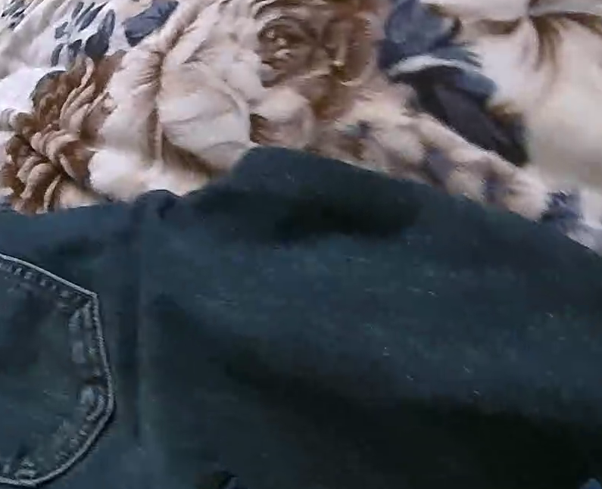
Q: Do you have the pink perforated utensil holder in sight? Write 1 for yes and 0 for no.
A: 0
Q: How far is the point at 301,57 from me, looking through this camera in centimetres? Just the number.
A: 22
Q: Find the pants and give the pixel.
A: 408,363
